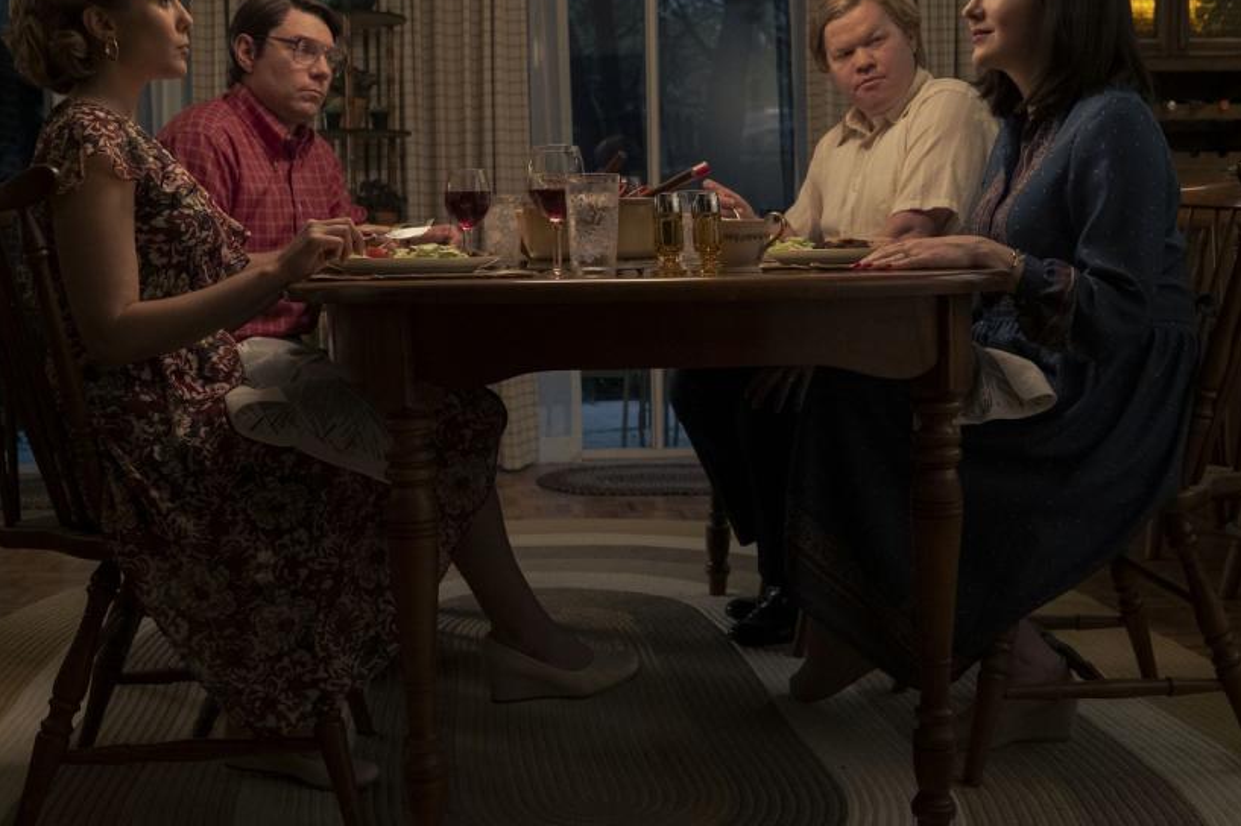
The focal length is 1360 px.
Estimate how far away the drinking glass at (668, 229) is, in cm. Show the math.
Endpoints: (668, 192), (671, 276)
Actual size ≈ 10.4 cm
Apparent size = sqrt((671 - 668)^2 + (276 - 192)^2) = 84 px
Distance from the camera = focal length * actual size / apparent size = 1360 * 10.4 / 84 = 168.4 cm
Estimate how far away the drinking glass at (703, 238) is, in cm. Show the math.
Endpoints: (703, 189), (707, 276)
Actual size ≈ 10.8 cm
Apparent size = sqrt((707 - 703)^2 + (276 - 189)^2) = 87 px
Distance from the camera = focal length * actual size / apparent size = 1360 * 10.8 / 87 = 168.8 cm
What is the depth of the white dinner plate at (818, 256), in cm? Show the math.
Endpoints: (764, 257), (867, 255)
Actual size ≈ 13.6 cm
Apparent size = sqrt((867 - 764)^2 + (257 - 255)^2) = 103 px
Distance from the camera = focal length * actual size / apparent size = 1360 * 13.6 / 103 = 179.6 cm
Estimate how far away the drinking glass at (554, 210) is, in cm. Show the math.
Endpoints: (555, 144), (555, 277)
Actual size ≈ 17.7 cm
Apparent size = 277 - 144 = 133 px
Distance from the camera = focal length * actual size / apparent size = 1360 * 17.7 / 133 = 181.0 cm
